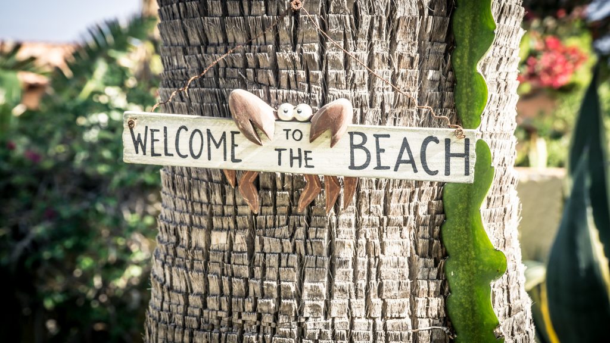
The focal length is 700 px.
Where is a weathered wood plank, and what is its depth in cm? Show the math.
Position in the image: (298, 148)
Endpoints: (123, 139), (474, 158)
Size in the image = √((474 − 123)² + (158 − 139)²) = 352 px
Physical size ≈ 38.9 cm
Distance = focal length × physical size ÷ size in the image = 700 × 38.9 ÷ 352 = 77.4 cm
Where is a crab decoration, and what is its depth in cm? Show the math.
Position in the image: (288, 112)
Endpoints: (229, 102), (355, 184)
Size in the image = √((355 − 229)² + (184 − 102)²) = 150 px
Physical size ≈ 16.7 cm
Distance = focal length × physical size ÷ size in the image = 700 × 16.7 ÷ 150 = 77.9 cm
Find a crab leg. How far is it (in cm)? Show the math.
Position in the image: (249, 190)
Endpoints: (246, 171), (254, 213)
Size in the image = √((254 − 246)² + (213 − 171)²) = 43 px
Physical size ≈ 4.9 cm
Distance = focal length × physical size ÷ size in the image = 700 × 4.9 ÷ 43 = 79.8 cm
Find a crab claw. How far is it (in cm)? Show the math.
Position in the image: (251, 115)
Endpoints: (232, 91), (270, 139)
Size in the image = √((270 − 232)² + (139 − 91)²) = 61 px
Physical size ≈ 6.7 cm
Distance = focal length × physical size ÷ size in the image = 700 × 6.7 ÷ 61 = 76.9 cm
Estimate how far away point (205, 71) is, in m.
0.824
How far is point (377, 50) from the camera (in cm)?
79.5
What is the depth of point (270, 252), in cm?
81.2
